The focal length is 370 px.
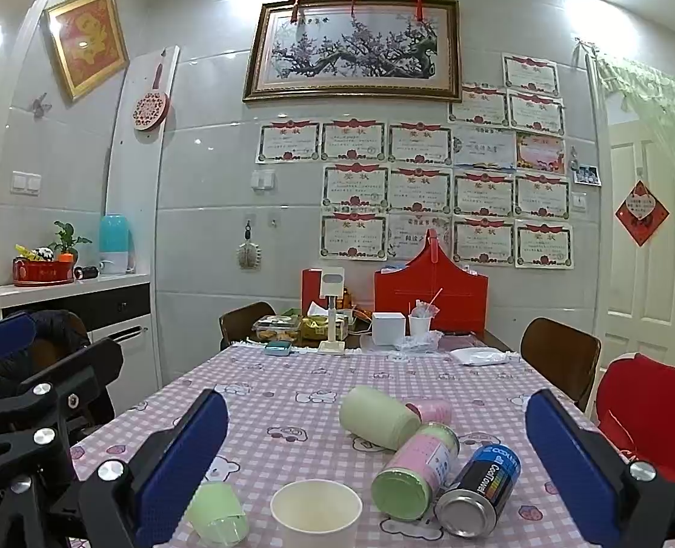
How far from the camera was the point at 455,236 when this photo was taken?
1.480 meters

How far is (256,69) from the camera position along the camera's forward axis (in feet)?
5.077

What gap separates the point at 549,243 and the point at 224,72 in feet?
5.597

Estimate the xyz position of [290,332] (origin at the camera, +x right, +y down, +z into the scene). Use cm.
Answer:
(-14.8, 18.0, 115.8)

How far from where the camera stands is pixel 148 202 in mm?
1640

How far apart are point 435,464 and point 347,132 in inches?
55.64

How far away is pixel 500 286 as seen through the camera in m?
1.463

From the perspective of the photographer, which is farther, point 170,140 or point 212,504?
point 170,140

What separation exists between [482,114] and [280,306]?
1.210 m

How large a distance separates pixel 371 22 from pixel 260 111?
0.665 meters

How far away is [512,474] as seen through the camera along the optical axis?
335mm

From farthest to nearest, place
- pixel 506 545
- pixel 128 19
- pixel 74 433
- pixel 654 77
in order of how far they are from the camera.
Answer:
pixel 128 19 → pixel 654 77 → pixel 74 433 → pixel 506 545

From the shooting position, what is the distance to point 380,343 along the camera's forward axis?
44.39 inches

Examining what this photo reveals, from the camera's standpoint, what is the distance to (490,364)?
897 millimetres

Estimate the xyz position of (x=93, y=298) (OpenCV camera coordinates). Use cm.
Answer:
(-97.8, 8.8, 125.7)

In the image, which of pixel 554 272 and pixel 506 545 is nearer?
pixel 506 545

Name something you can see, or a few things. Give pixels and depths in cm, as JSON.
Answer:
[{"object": "pale green roll", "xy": [377, 415], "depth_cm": 49.6}, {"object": "small green plastic cup", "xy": [218, 511], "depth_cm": 28.1}, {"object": "pink-and-green canister", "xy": [415, 473], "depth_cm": 33.6}, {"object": "blue can", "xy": [476, 491], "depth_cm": 29.2}]

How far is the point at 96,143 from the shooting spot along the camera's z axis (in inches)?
60.57
